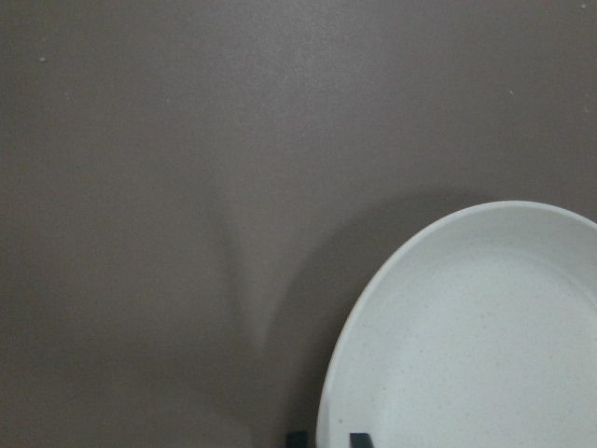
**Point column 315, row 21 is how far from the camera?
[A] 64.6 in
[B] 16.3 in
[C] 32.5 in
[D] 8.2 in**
D

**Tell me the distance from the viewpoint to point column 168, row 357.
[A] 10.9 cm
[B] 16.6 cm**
B

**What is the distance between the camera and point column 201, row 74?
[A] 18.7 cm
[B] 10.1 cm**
A

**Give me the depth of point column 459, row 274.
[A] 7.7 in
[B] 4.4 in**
A

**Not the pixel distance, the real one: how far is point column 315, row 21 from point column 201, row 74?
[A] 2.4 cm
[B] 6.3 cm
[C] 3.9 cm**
B

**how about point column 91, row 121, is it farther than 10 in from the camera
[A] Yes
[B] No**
B

